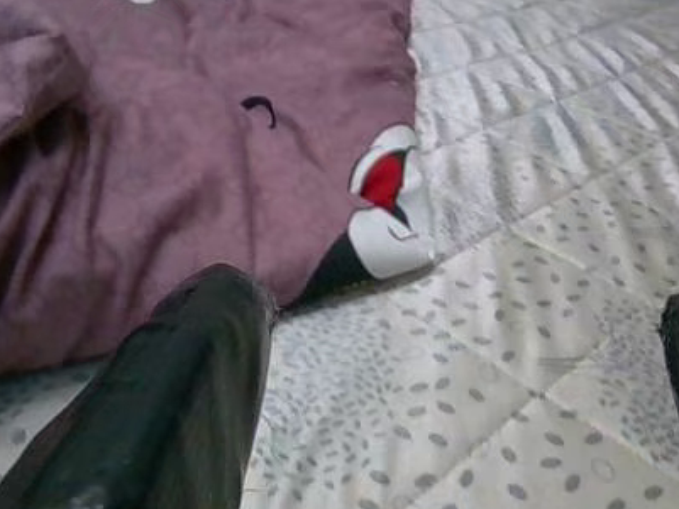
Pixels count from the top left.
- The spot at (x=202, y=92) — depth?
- Approximately 37.5 cm.
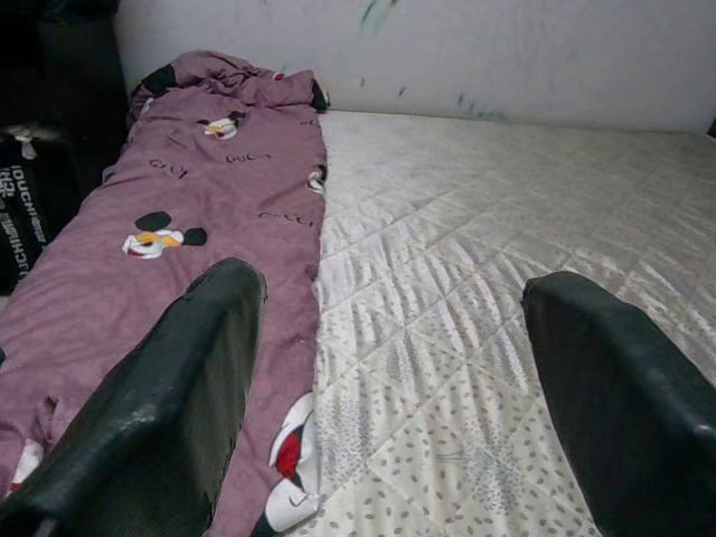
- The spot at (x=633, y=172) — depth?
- Approximately 120.2 cm.
